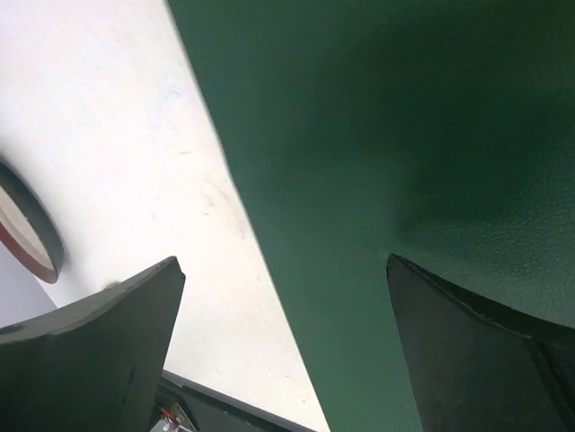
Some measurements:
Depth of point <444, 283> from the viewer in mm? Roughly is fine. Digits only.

108

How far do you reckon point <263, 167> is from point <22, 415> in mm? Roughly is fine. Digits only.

144

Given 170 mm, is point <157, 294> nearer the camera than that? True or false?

true

